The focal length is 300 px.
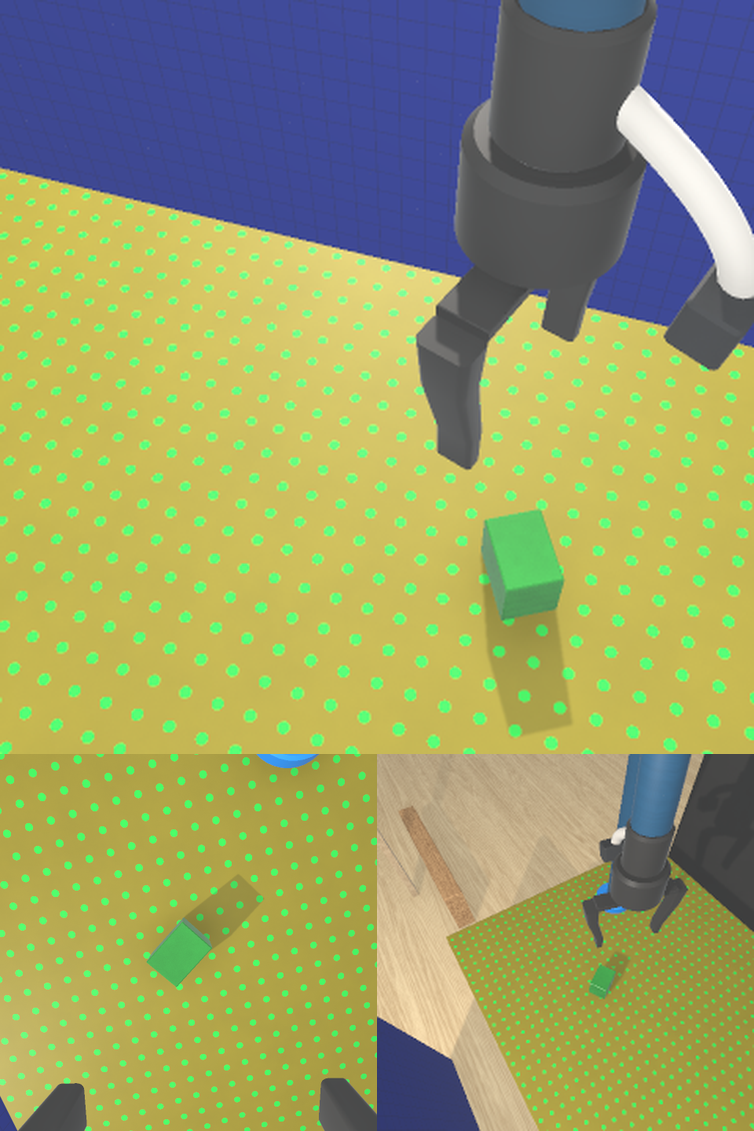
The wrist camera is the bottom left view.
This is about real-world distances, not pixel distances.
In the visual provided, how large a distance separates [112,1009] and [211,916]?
0.146m

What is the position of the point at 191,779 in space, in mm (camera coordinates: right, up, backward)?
(4, 157, -288)

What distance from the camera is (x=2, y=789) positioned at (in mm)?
293

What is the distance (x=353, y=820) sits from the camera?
292mm

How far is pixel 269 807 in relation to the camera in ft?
0.955

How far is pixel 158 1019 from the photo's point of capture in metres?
0.331

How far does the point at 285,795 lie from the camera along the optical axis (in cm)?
28.9

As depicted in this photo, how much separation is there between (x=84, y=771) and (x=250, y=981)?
0.873ft

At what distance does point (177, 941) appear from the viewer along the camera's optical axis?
0.270 m

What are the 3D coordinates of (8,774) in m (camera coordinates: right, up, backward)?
(-0.165, 0.156, -0.291)

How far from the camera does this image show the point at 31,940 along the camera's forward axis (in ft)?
1.043

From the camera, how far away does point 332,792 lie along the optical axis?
0.944ft

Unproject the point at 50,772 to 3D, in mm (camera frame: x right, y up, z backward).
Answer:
(-128, 158, -290)

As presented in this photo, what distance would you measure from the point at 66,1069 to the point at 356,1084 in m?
0.339

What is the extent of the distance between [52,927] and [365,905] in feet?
1.081

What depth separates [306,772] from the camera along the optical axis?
0.935ft
